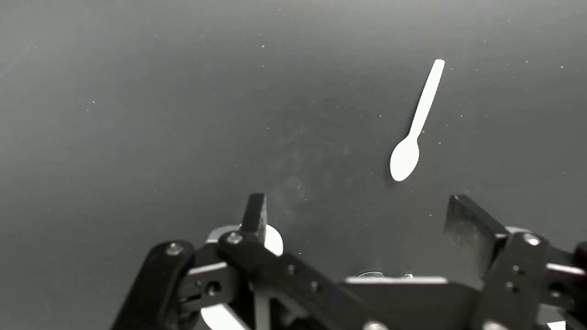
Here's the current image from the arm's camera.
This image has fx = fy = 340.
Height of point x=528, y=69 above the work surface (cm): 0.0
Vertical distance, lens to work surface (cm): 40.4
